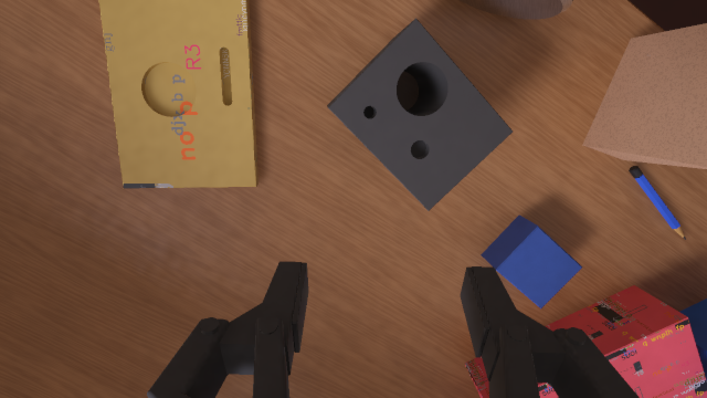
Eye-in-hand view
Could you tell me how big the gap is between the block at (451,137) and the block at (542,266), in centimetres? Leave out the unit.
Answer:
8.6
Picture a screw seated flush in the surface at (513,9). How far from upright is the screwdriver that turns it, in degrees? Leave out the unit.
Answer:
90
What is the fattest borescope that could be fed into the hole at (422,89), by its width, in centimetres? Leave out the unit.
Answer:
3.1
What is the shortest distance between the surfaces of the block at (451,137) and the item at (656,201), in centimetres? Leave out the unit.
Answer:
14.2
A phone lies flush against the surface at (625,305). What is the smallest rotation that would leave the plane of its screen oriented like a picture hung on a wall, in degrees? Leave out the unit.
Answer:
0
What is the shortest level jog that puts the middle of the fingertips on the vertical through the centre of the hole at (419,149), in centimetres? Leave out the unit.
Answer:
4.7
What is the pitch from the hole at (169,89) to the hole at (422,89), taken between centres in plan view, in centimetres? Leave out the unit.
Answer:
16.8
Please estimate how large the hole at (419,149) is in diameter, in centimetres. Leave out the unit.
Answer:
1.2
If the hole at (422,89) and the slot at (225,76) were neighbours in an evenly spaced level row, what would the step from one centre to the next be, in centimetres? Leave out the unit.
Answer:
12.8
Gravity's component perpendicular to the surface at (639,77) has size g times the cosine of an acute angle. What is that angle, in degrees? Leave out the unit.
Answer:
90
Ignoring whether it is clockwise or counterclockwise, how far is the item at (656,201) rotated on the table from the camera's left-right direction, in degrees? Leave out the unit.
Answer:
47
